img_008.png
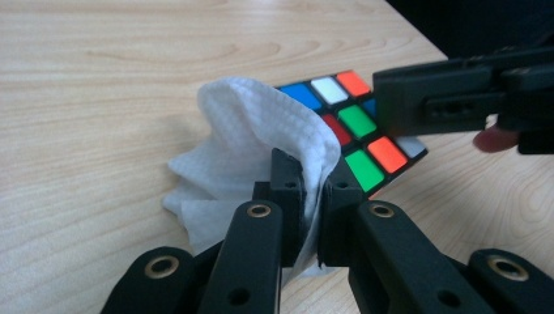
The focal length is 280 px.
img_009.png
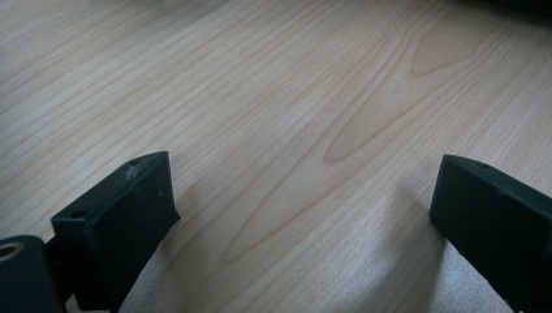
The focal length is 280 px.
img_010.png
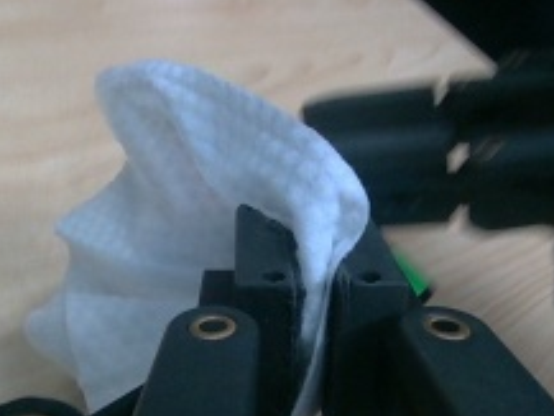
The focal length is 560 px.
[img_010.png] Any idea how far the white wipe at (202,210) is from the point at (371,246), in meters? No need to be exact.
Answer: around 0.03 metres
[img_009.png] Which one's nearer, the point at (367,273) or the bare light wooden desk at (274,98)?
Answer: the point at (367,273)
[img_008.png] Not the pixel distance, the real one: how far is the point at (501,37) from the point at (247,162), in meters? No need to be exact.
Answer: around 1.20 metres
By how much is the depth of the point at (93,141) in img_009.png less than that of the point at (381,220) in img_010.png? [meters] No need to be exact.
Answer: 0.03 metres
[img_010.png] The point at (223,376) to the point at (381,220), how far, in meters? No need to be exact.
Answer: around 0.09 metres
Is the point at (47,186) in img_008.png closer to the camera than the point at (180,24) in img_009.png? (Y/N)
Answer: Y
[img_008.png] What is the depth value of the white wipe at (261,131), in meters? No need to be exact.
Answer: around 0.09 metres
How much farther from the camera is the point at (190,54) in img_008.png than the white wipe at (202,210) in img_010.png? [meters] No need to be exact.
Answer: 0.09 metres
